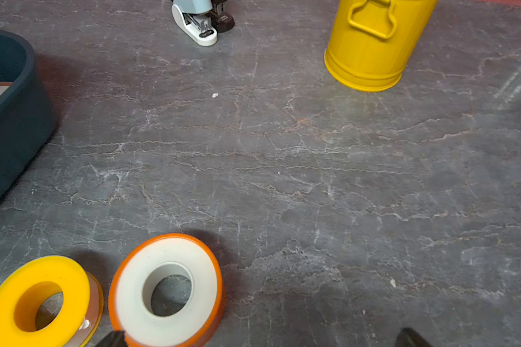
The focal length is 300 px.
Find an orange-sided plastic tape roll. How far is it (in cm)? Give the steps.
Location: (170, 337)
Endpoints: (109, 301), (223, 294)
Apparent size = √((223 − 109)² + (301 − 294)²) = 114 px
Actual size ≈ 7.0 cm
Depth = focal length × actual size / apparent size = 300 × 7.0 / 114 = 18.4 cm
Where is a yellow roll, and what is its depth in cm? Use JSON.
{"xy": [16, 343], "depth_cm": 16.9}
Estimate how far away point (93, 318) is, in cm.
19.0
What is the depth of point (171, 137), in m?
0.28
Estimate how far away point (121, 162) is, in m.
0.27
